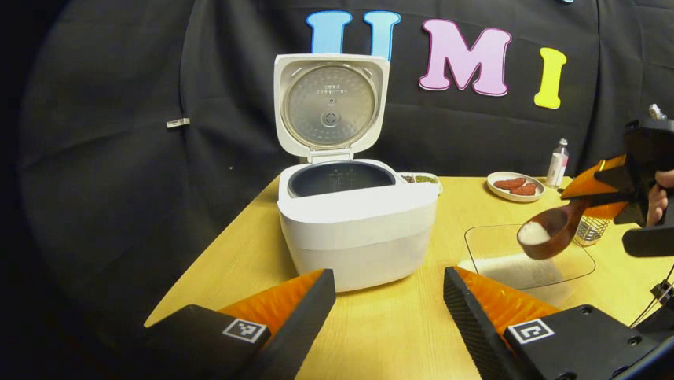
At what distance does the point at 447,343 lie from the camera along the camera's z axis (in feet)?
0.868

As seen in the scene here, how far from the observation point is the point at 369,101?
50.9cm

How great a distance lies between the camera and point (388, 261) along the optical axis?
357 millimetres

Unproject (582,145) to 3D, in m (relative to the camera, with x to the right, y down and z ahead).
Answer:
(1.083, -0.185, 0.703)

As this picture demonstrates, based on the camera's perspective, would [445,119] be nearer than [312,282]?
No

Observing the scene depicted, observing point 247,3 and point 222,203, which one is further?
point 222,203

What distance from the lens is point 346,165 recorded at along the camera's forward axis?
0.564 meters

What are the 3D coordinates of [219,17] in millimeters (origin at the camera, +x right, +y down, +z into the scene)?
(-519, -724, 690)

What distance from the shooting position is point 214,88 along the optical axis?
0.824 meters

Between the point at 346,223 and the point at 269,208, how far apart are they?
410 mm

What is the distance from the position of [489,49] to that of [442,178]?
0.576 meters

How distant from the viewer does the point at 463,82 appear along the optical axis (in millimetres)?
722

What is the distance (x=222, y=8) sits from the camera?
2.189 ft

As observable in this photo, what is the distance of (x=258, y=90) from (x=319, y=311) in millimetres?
911

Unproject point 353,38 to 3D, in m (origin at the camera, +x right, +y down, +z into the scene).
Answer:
(0.034, -0.588, 0.719)

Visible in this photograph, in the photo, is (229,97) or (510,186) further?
(229,97)

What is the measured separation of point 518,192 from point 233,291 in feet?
2.626

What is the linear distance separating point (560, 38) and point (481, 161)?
28.83 inches

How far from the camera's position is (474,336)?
0.084 meters

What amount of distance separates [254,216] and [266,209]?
0.047m

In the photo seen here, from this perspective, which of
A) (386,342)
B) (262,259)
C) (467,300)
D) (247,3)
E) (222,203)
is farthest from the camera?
(222,203)

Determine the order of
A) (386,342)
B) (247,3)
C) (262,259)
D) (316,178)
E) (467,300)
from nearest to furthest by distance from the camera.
(467,300), (386,342), (262,259), (316,178), (247,3)

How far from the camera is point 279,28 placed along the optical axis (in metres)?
0.727
